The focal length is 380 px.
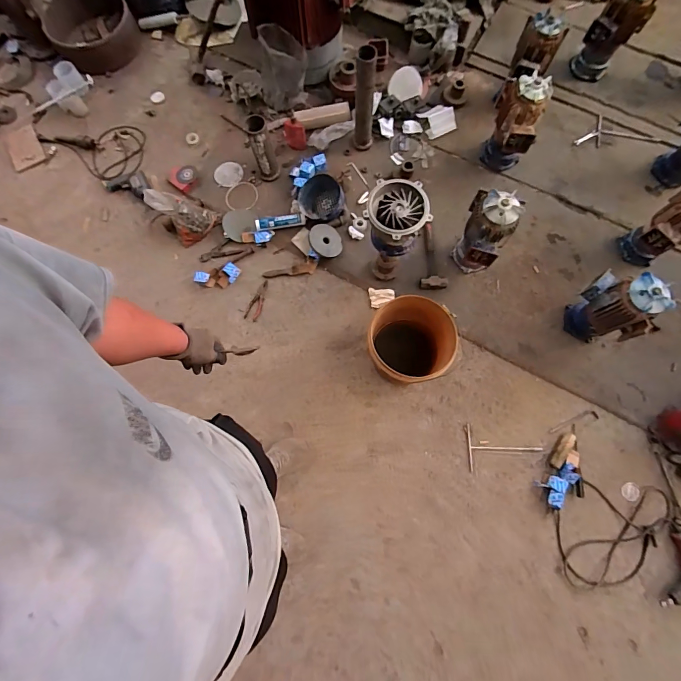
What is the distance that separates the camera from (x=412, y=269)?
67.44 inches

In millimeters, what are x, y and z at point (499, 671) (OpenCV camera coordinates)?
(573, 1192, 1382)

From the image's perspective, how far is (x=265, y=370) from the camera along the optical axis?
5.383 ft

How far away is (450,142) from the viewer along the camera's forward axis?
6.132 ft

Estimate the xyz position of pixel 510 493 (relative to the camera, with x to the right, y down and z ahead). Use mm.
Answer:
(678, 610, 1527)

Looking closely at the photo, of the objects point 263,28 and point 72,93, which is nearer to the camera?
point 263,28

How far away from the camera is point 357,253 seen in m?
1.750

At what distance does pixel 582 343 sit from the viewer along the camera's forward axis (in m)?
1.638

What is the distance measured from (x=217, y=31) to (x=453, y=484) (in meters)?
2.532

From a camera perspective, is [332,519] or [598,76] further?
[598,76]

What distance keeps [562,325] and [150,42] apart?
2.651 m

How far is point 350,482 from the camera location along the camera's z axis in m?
1.549

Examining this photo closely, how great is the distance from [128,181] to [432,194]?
144.0 centimetres

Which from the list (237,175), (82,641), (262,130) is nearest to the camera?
(82,641)

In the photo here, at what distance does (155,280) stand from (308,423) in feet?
3.111

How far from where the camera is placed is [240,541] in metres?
0.393

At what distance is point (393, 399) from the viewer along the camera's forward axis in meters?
1.618

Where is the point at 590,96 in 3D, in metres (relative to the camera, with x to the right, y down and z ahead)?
(1.250, -1.220, 1.917)

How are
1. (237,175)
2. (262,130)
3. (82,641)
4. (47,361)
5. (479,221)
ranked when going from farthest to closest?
(237,175) → (262,130) → (479,221) → (47,361) → (82,641)

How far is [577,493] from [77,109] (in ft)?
9.778

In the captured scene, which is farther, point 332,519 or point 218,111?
point 218,111

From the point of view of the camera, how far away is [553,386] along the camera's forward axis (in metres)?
1.612

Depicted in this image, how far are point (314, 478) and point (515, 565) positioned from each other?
2.823 feet
